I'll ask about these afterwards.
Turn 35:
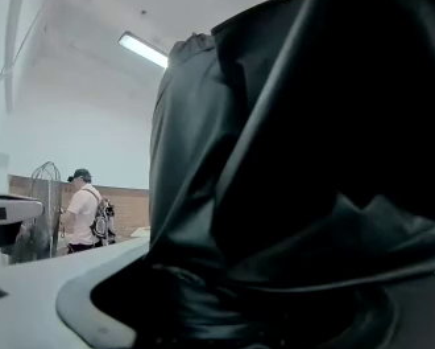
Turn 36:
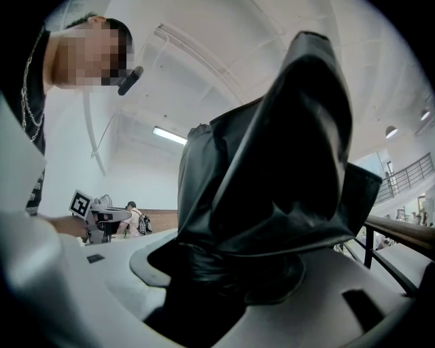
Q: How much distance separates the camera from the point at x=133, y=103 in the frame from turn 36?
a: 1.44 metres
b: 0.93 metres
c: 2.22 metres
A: a
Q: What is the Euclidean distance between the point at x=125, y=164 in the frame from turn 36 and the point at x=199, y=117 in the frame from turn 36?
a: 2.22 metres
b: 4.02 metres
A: a
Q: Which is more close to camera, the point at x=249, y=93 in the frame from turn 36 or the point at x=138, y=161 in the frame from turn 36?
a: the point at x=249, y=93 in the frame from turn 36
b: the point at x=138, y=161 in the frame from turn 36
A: a
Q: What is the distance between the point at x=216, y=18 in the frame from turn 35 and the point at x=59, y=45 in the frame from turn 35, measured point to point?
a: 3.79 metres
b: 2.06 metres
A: b
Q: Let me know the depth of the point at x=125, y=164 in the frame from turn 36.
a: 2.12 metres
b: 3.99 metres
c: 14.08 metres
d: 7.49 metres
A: a
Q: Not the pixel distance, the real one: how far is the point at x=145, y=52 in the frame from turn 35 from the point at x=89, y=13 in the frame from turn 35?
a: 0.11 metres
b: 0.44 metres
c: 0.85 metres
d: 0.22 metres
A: c
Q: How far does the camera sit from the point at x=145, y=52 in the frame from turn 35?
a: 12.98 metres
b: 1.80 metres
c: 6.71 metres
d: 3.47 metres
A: b
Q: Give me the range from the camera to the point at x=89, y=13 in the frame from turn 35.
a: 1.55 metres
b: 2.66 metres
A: a
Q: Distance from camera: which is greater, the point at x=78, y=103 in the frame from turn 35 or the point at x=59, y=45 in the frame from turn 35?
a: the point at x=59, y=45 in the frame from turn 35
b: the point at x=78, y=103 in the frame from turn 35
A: b
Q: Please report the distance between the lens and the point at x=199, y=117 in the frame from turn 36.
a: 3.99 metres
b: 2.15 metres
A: b
